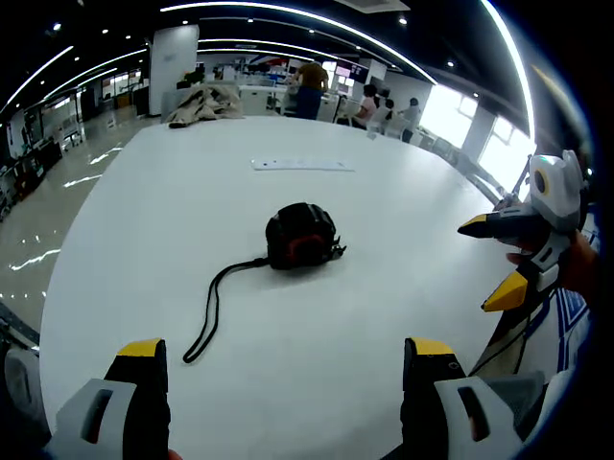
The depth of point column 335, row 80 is 2.852 m.
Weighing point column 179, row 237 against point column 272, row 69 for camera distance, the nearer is point column 179, row 237.
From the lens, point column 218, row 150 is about 0.505 m away.
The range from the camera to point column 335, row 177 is 0.502 m.
